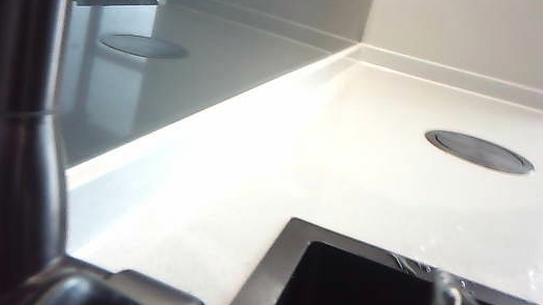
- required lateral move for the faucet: Left.
